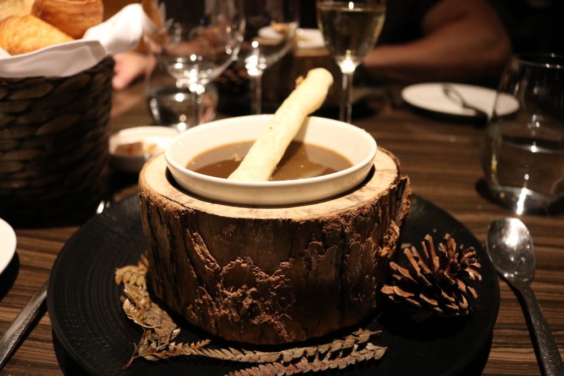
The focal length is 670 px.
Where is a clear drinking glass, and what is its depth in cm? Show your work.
Location: (176, 100)
Edges: (145, 86), (214, 117)
Size in pixels = sqrt((214 - 145)**2 + (117 - 86)**2) = 76 px
True size ~ 8.9 cm
Distance = focal length * true size / size in pixels = 670 * 8.9 / 76 = 78.5 cm
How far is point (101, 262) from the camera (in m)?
0.465
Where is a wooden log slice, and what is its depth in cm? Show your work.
Location: (272, 257)
Edges: (150, 261), (394, 250)
Size in pixels = sqrt((394 - 150)**2 + (261 - 250)**2) = 244 px
True size ~ 14.4 cm
Distance = focal length * true size / size in pixels = 670 * 14.4 / 244 = 39.5 cm
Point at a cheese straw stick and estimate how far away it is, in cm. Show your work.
Location: (284, 127)
Edges: (244, 179), (326, 70)
Size in pixels = sqrt((326 - 244)**2 + (179 - 70)**2) = 136 px
True size ~ 8.9 cm
Distance = focal length * true size / size in pixels = 670 * 8.9 / 136 = 43.8 cm
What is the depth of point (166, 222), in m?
0.396
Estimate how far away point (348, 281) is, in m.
0.402
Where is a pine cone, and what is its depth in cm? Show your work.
Location: (435, 279)
Edges: (382, 288), (478, 273)
Size in pixels = sqrt((478 - 382)**2 + (288 - 273)**2) = 97 px
True size ~ 5.9 cm
Distance = focal length * true size / size in pixels = 670 * 5.9 / 97 = 40.8 cm
